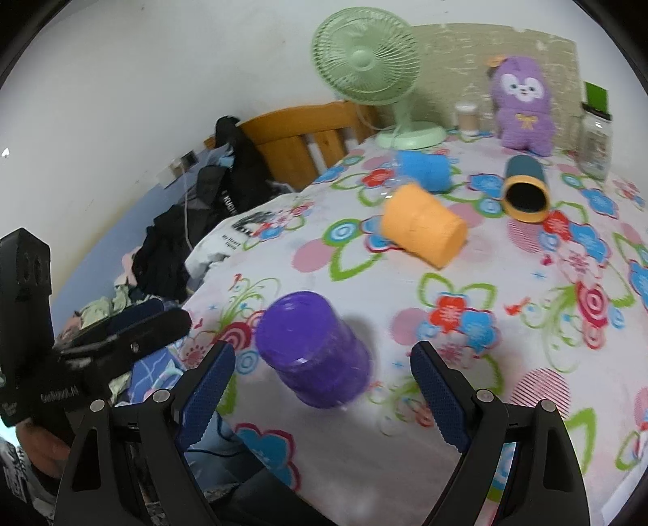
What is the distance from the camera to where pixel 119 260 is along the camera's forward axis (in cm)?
92.4

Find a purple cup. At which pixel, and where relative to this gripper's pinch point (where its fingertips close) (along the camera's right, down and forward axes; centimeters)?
(314, 350), offset (-0.6, 0.3, 0.0)

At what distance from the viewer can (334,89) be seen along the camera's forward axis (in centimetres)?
40.4

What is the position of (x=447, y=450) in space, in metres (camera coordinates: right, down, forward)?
(0.086, 0.119, 0.124)

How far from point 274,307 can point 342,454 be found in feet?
0.39

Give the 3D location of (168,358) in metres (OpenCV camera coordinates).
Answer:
(-0.518, 0.275, 0.693)

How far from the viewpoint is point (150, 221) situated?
1012 mm

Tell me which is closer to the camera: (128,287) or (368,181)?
(368,181)

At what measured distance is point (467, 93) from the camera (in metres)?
0.39

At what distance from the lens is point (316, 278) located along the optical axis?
0.926 feet

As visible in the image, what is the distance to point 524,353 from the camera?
14.4 cm

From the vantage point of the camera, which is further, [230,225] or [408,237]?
[230,225]

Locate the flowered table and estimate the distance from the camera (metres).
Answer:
[530, 344], 0.145 metres

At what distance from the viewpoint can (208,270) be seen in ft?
2.12

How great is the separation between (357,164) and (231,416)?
0.48m

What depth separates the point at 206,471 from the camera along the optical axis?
40.4 cm

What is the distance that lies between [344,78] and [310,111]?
331mm

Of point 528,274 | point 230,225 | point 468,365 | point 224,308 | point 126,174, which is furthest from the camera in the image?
point 126,174
